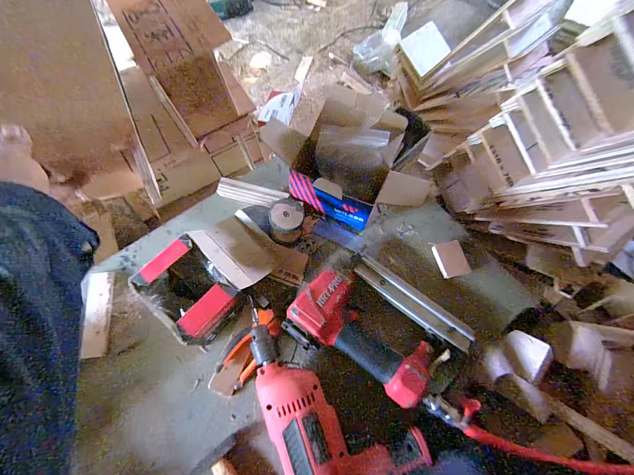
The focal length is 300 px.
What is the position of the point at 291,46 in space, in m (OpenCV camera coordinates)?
(-0.090, -0.669, 1.061)

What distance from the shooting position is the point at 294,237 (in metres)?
0.490

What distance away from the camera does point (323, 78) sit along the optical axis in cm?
94.9

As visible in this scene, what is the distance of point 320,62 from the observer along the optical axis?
0.967 metres

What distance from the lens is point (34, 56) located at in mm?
363

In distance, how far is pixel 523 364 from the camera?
17.43 inches

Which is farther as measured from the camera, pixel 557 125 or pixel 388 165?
pixel 388 165

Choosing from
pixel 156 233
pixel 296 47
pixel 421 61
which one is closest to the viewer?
pixel 156 233

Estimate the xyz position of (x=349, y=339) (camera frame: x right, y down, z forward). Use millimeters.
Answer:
(43, 135, 403)

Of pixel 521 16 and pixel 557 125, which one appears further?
pixel 521 16

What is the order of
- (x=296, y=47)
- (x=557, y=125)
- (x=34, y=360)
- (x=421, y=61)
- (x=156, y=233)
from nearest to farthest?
(x=34, y=360) → (x=557, y=125) → (x=156, y=233) → (x=421, y=61) → (x=296, y=47)

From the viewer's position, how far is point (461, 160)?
50.5cm

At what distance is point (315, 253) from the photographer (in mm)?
490

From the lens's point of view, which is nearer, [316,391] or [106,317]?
[316,391]

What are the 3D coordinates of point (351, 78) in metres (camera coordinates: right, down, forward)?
(0.106, -0.492, 0.940)

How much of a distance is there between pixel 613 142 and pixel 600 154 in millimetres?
19

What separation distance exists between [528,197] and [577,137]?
11.0 cm

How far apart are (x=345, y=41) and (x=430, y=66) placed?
0.532 metres

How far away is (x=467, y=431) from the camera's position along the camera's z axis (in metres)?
0.366

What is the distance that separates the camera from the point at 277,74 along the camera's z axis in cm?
97.8

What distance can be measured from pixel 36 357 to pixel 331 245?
36.7 cm

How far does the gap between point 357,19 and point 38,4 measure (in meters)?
1.038

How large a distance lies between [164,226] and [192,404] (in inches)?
10.74
